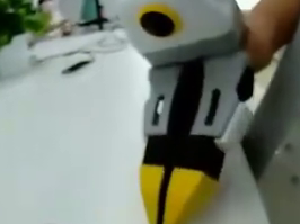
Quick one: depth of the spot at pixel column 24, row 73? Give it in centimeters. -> From where the picture was taken, the spot at pixel column 24, row 73 is about 69.7 centimeters away.
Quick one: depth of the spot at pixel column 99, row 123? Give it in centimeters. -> From where the picture was taken, the spot at pixel column 99, row 123 is about 31.0 centimeters away.
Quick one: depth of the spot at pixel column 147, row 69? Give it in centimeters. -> From where the picture was taken, the spot at pixel column 147, row 69 is about 55.0 centimeters away.
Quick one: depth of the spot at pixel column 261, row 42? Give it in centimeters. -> From where the picture was taken, the spot at pixel column 261, row 42 is about 19.7 centimeters away.
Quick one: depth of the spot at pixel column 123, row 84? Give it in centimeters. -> From where the picture was taken, the spot at pixel column 123, row 84 is about 45.4 centimeters away.
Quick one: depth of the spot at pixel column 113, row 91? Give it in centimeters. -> From where the picture was taken, the spot at pixel column 113, row 91 is about 42.2 centimeters away.
